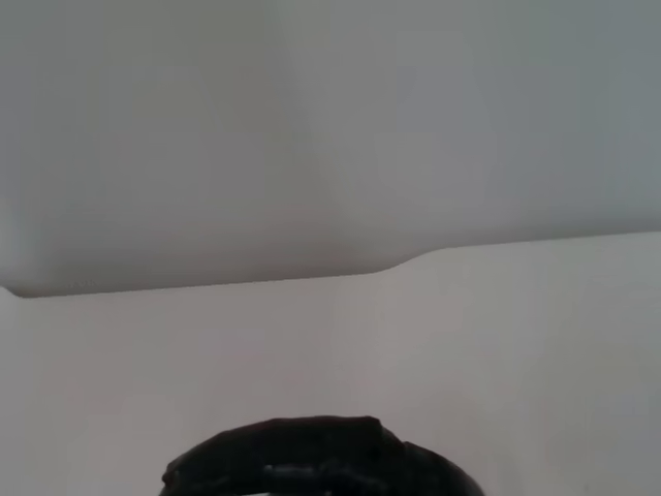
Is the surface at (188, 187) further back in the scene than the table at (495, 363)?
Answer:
Yes.
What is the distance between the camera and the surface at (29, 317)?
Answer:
About 53 centimetres.
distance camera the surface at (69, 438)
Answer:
About 40 centimetres.
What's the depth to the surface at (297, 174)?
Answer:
About 48 centimetres.
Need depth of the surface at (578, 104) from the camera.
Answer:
About 41 centimetres.
